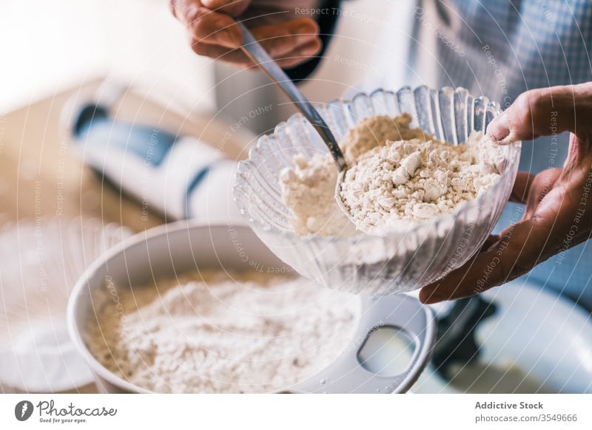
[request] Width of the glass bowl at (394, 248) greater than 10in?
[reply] no
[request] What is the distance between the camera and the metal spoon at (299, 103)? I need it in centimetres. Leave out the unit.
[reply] 54.6
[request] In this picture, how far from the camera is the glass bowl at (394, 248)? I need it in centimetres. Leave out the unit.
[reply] 46.4
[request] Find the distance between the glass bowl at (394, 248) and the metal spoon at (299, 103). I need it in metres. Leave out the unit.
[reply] 0.133
